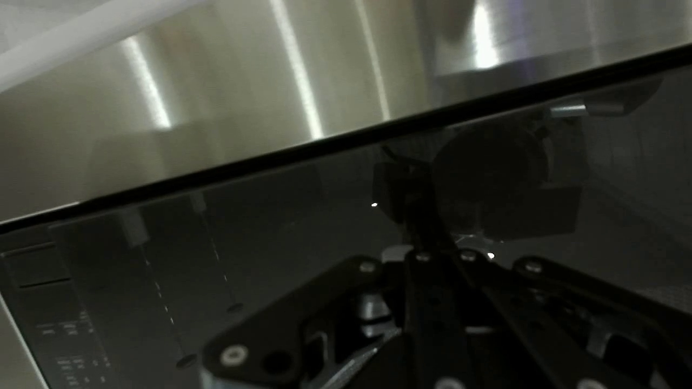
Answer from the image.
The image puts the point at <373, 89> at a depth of 0.171 metres.
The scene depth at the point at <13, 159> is 0.242 metres.
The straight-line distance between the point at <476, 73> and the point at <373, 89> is 0.043 metres.
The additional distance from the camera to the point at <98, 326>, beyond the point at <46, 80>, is 0.040 metres.
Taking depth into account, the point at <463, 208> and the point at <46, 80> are 0.234 metres apart.
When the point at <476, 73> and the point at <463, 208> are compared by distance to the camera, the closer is the point at <476, 73>.
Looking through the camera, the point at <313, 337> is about 0.098 metres away.
